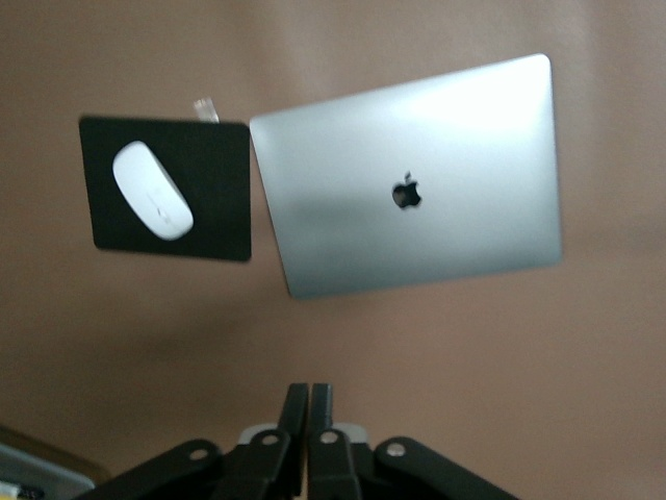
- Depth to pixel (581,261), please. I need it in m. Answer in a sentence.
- The distance from the camera to pixel (581,261) is 0.430 m.
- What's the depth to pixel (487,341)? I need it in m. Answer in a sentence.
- The estimated depth of pixel (487,341) from the camera is 0.470 m.
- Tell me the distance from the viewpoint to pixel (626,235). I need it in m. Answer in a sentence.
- The camera sees pixel (626,235) at a depth of 0.416 m.
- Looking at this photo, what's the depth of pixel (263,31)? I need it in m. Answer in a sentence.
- Seen from the camera, pixel (263,31) lies at a depth of 0.408 m.
